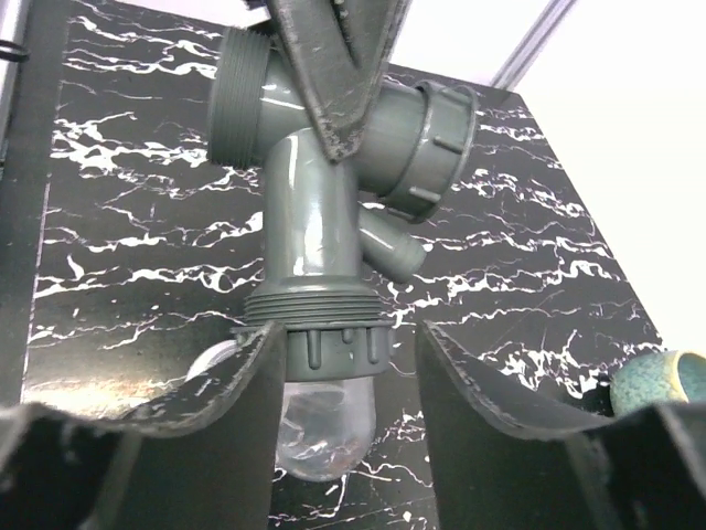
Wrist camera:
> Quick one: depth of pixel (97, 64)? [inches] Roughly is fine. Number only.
18
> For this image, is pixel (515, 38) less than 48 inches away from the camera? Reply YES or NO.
YES.
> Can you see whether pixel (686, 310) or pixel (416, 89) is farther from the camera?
pixel (686, 310)
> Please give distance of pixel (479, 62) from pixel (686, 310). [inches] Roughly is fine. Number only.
20
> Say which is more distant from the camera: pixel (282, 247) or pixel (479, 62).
pixel (479, 62)
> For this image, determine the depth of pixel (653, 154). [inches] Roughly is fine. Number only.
23
